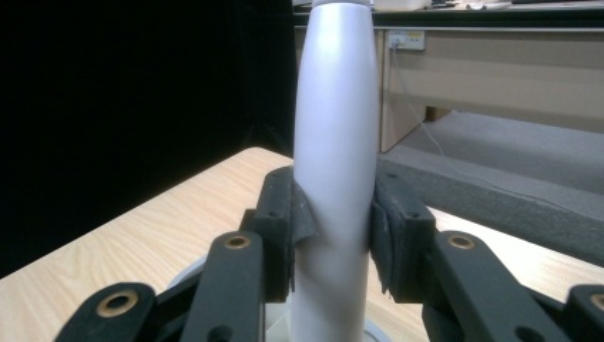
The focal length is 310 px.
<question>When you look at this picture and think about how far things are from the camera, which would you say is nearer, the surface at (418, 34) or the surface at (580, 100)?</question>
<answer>Pretty sure it's the surface at (580, 100).</answer>
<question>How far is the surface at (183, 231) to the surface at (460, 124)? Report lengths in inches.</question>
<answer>Approximately 87.1 in.</answer>
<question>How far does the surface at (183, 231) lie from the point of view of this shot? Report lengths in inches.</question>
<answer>Close to 16.7 in.</answer>
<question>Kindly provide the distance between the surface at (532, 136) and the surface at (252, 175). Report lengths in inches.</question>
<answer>Around 83.5 in, point to point.</answer>
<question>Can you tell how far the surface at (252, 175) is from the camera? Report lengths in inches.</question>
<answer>Its depth is about 21.0 in.</answer>
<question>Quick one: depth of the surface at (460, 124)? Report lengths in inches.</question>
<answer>85.7 in, roughly.</answer>
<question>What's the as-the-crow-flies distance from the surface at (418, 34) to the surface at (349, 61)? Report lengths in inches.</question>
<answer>62.4 in</answer>
